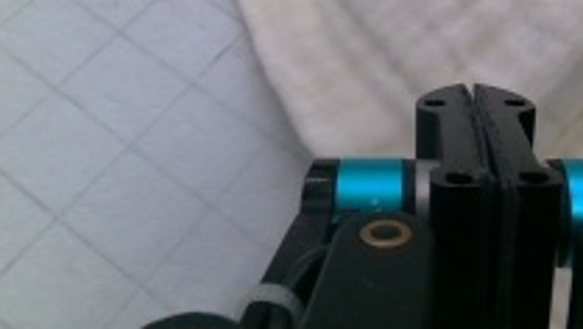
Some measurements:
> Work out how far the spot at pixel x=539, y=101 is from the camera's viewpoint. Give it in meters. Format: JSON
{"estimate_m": 0.123}
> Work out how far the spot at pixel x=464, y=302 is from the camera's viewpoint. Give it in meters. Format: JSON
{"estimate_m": 0.079}
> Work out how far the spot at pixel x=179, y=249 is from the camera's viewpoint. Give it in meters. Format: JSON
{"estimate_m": 0.133}
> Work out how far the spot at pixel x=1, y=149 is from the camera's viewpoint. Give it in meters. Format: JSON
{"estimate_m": 0.146}
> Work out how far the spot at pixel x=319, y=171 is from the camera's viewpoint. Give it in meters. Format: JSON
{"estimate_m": 0.088}
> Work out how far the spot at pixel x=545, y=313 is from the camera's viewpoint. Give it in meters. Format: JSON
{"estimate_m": 0.077}
